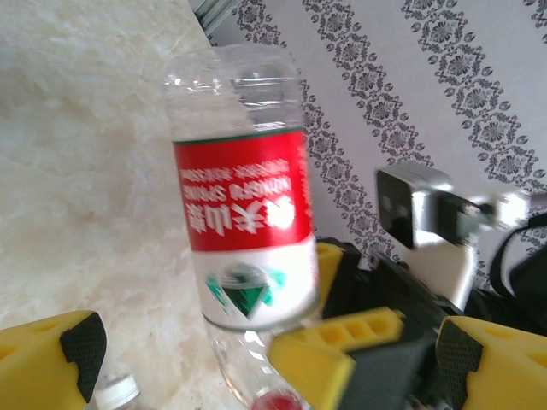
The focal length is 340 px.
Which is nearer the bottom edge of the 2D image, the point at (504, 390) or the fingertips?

the point at (504, 390)

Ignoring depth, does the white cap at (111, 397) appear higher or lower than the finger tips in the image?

lower

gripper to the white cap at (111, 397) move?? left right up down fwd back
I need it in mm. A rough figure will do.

left: 120, down: 169, forward: 94

